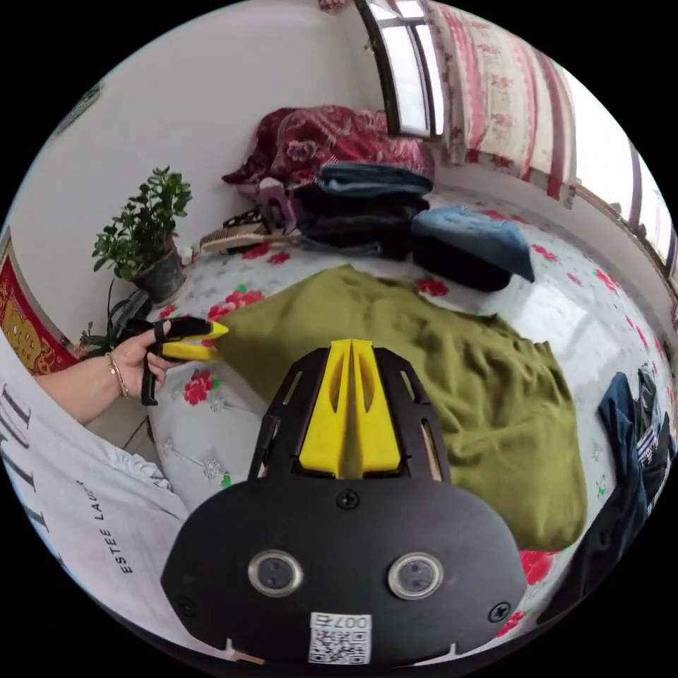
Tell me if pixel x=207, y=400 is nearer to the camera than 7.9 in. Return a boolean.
false
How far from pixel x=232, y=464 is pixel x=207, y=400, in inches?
6.1 in
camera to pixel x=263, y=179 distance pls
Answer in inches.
32.1 in
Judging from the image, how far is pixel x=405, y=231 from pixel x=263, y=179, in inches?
35.2 in
